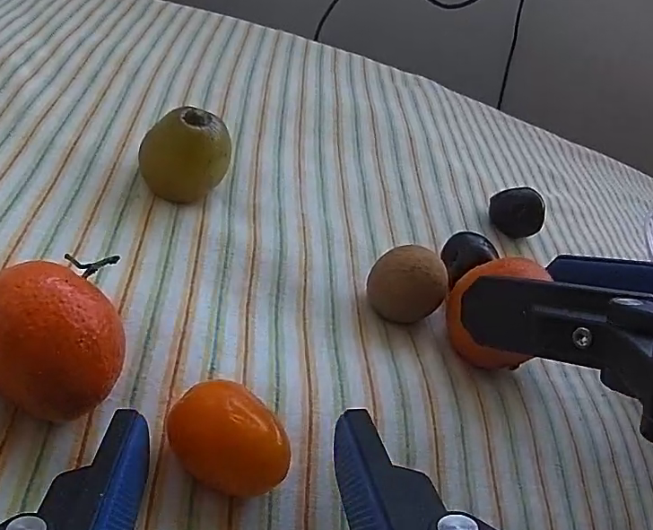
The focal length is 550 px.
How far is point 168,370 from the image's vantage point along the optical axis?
13.7 centimetres

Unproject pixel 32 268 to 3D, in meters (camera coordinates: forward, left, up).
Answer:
(0.107, 0.063, -0.001)

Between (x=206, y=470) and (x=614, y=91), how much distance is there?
0.62 meters

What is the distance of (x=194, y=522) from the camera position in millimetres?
110

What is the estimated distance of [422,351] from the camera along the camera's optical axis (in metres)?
0.18

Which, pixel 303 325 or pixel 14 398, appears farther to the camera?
pixel 303 325

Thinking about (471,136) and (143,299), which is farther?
(471,136)

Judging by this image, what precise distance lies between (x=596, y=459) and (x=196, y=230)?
0.522 feet

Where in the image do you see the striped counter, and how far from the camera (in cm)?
(343, 117), 27.3 cm

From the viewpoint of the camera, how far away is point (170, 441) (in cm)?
11.3

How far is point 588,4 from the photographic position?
0.49 m

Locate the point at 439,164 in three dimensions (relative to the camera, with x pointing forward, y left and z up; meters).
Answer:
(0.270, -0.058, 0.050)

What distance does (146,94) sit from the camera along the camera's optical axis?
231 millimetres

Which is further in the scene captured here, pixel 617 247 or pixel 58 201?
pixel 617 247

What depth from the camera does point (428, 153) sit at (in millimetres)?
274

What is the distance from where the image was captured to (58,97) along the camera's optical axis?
8.19 inches

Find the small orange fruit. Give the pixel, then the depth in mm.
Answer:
[229,438], 110 mm

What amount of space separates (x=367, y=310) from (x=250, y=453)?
8.2 centimetres

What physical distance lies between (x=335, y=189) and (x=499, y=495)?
13.6 centimetres
